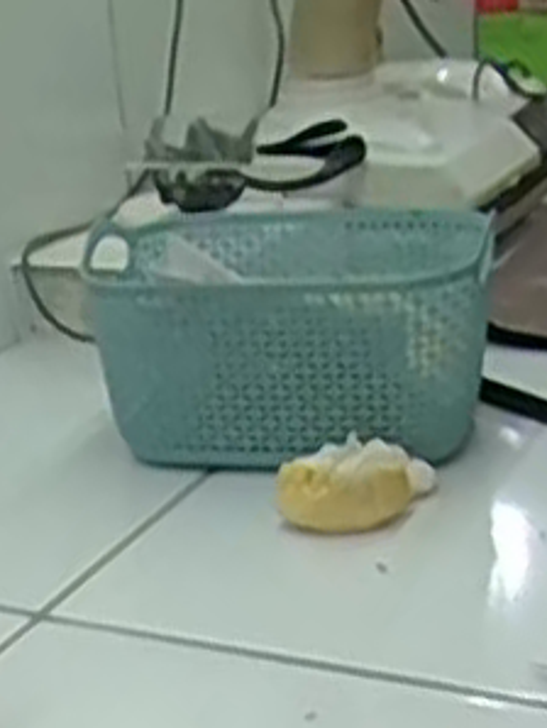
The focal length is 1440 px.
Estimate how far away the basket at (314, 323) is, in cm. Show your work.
Endpoints: (95, 344), (487, 334)
True span ≈ 17.1 cm
Span in the image = √((487 - 95)² + (344 - 334)²) = 392 px
Distance from the camera = focal length · true span / span in the image = 1440 · 17.1 / 392 = 62.8 cm
